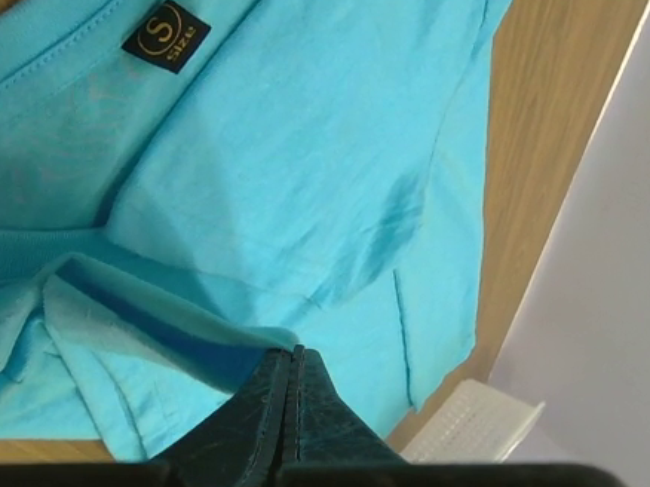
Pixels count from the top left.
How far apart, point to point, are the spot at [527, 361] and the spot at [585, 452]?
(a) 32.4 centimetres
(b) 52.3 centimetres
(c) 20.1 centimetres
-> c
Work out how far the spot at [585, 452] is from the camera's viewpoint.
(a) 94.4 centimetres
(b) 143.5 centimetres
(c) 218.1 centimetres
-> a
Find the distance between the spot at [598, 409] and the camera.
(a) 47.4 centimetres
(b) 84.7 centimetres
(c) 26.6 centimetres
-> b
